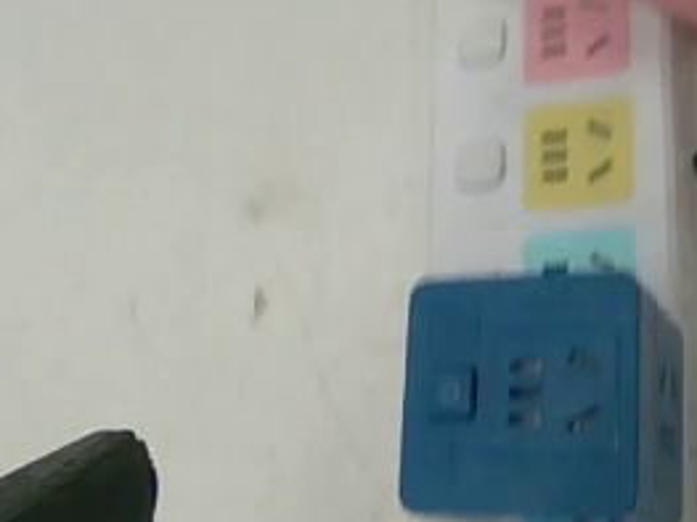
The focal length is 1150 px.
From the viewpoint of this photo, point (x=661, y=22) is 34.5 cm away.
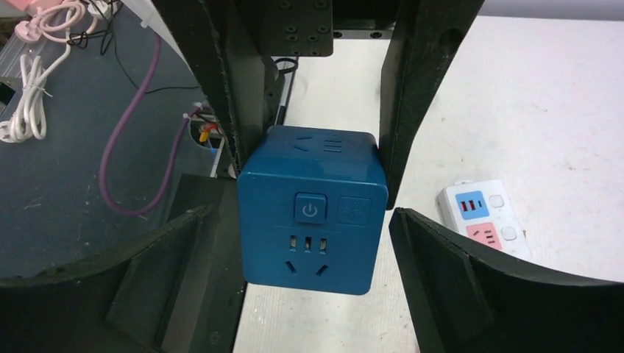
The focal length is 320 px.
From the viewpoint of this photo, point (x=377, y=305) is 38.9 cm away.
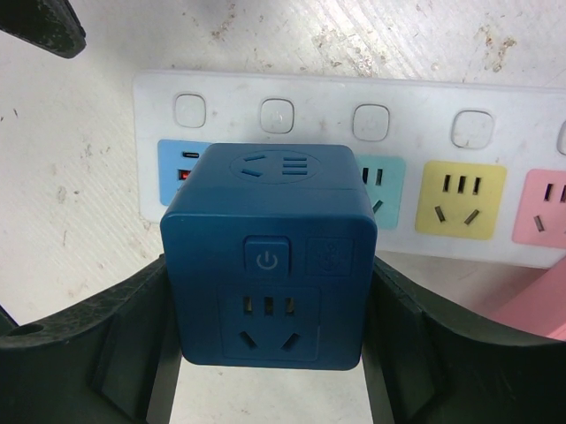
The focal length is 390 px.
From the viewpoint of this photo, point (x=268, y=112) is 17.4 cm away.
